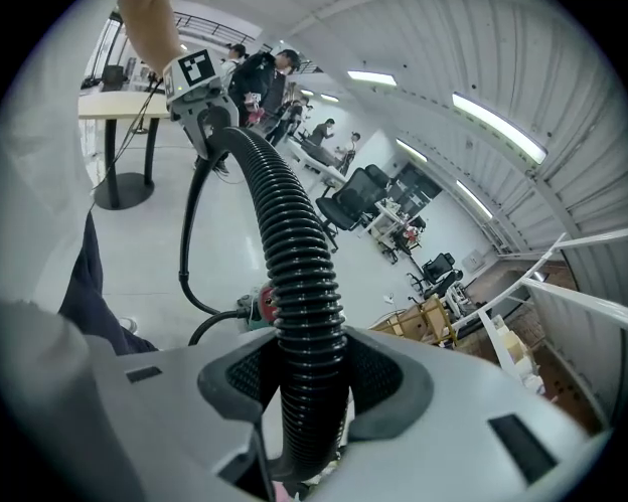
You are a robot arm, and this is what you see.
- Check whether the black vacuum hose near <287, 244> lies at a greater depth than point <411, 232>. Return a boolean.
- False
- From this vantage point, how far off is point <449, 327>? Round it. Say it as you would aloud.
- Seventy-one centimetres
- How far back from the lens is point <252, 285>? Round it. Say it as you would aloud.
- One hundred three centimetres
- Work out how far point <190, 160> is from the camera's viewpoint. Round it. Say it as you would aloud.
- One hundred forty-five centimetres
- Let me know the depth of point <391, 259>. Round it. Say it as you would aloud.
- Three hundred fifty centimetres
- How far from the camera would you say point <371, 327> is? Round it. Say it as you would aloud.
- One hundred twenty-eight centimetres
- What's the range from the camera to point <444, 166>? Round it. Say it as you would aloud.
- Two hundred ninety-nine centimetres
